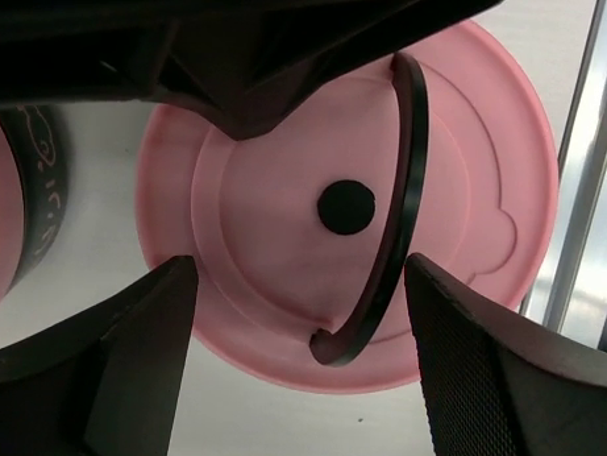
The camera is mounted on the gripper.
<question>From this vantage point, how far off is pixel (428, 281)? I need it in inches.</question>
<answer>4.9 inches</answer>
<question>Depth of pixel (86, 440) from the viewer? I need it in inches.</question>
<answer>3.1 inches</answer>
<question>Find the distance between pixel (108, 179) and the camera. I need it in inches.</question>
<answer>8.5 inches</answer>
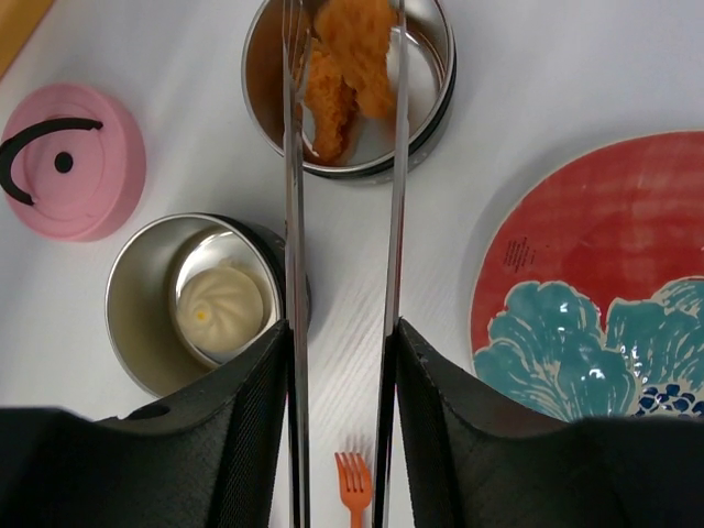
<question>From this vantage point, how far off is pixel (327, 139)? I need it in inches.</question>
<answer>10.8 inches</answer>
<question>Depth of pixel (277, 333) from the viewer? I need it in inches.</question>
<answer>5.0 inches</answer>
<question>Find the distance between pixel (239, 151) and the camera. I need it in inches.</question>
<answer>12.3 inches</answer>
